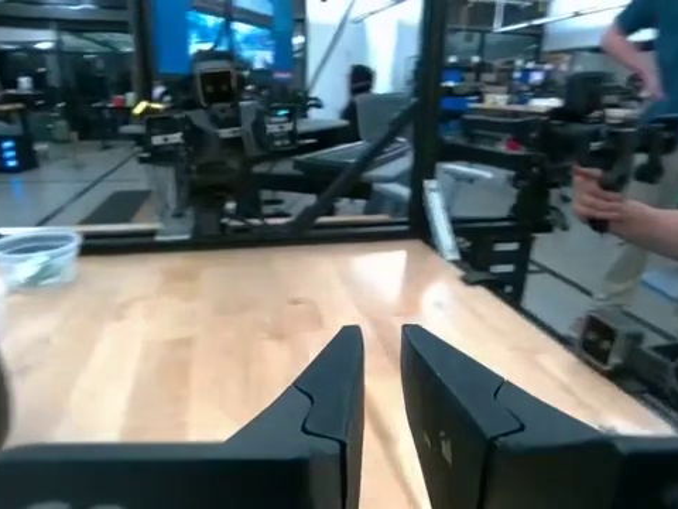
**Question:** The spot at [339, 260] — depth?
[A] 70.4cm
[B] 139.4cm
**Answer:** A

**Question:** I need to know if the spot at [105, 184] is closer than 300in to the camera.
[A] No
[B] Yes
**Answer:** B

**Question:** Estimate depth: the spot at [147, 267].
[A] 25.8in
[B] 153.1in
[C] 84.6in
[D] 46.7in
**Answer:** A

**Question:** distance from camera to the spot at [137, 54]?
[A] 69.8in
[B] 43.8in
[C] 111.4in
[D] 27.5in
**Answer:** B

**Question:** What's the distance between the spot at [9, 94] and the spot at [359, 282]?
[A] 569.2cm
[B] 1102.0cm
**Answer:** A

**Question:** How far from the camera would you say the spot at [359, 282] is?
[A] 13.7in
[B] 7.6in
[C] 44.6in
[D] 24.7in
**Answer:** D

